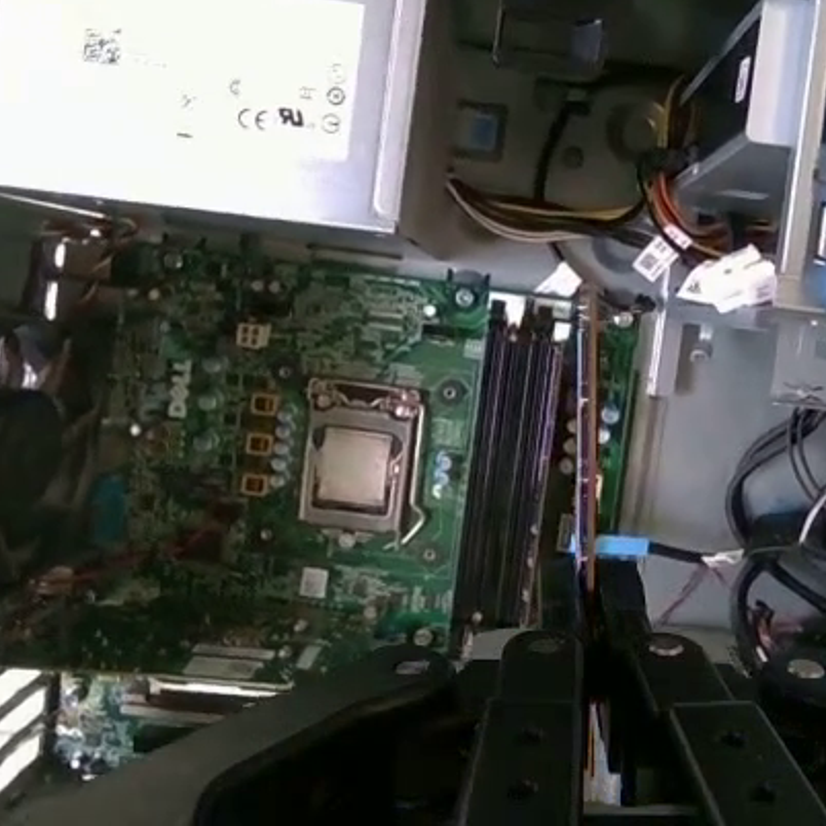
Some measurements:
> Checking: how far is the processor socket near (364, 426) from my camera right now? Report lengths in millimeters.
Roughly 364 mm.
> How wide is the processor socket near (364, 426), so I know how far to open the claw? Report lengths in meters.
The processor socket near (364, 426): about 0.051 m.
